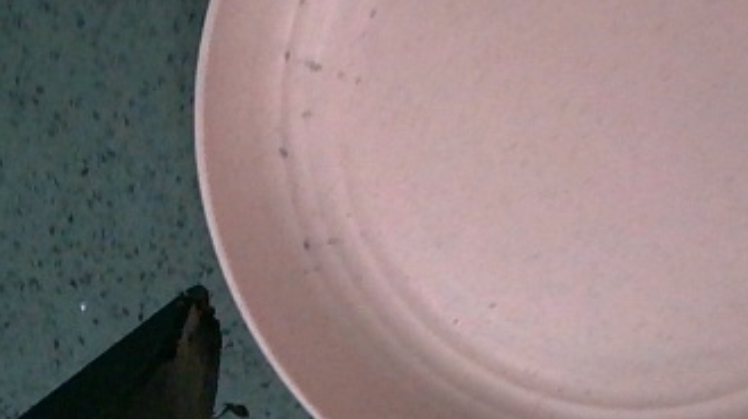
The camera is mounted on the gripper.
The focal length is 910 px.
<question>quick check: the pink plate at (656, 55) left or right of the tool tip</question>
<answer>right</answer>
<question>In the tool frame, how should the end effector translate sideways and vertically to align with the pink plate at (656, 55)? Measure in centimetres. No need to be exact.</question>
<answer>right 3 and down 3</answer>
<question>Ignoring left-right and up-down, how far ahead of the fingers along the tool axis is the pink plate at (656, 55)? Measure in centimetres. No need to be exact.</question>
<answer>14</answer>
